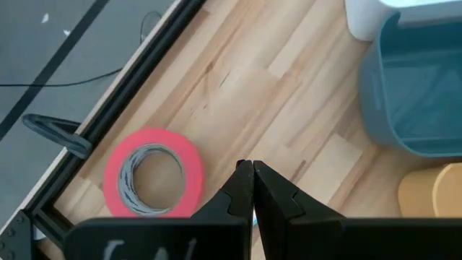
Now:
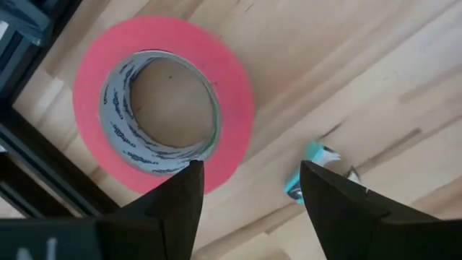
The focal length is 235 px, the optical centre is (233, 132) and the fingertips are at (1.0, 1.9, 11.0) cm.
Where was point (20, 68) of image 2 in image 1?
[66, 176]
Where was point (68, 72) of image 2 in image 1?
[95, 174]
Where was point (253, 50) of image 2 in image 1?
[201, 139]
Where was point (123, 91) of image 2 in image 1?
[130, 174]
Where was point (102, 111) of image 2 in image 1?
[119, 183]
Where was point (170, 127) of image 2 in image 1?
[158, 195]
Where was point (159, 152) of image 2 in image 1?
[152, 210]
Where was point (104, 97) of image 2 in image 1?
[120, 175]
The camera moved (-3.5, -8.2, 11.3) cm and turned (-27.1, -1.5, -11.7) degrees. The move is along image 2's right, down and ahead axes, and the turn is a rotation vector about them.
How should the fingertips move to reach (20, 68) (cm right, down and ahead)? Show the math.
In image 1: (66, 176)
Lens distortion: small
With the camera's turn undone = (66, 176) rotated by (27.1, 1.5, 11.7) degrees = (72, 27)
Parallax in x = 72 − 20 = 52 px
Pixels from centre = 72 − 233 = -161 px
Depth = (focal length × move right − pixels from centre × move ahead) ÷ parallax = (235 × (-3.5) − (-161) × 11.3) ÷ 52 = (-822.5 − (-1819.3)) ÷ 52 = 996.8 ÷ 52 = 19.2 cm
Right of the camera ≈ -17.6 cm
Down from the camera ≈ -5.3 cm
Offset = (right, down, depth) − fingertips = (-17.6, -5.3, 19.2) − (1.0, 1.9, 11.0) = (-18.6, -7.2, 8.2) cm
Between the fingers? no
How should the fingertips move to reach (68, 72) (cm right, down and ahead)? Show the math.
In image 1: (95, 174)
Lens distortion: small
With the camera's turn undone = (95, 174) rotated by (27.1, 1.5, 11.7) degrees = (101, 31)
Parallax in y = 31 − 72 = -41 px
Pixels from centre = 31 − 132 = -101 px
Depth = (focal length × move down − pixels from centre × move ahead) ÷ parallax = (235 × (-8.2) − (-101) × 11.3) ÷ (-41) = (-1927 − (-1141.3)) ÷ (-41) = -785.7 ÷ (-41) = 19.2 cm
Right of the camera ≈ -13.6 cm
Down from the camera ≈ -5.0 cm
Offset = (right, down, depth) − fingertips = (-13.6, -5.0, 19.2) − (1.0, 1.9, 11.0) = (-14.6, -6.9, 8.2) cm
Between the fingers? no
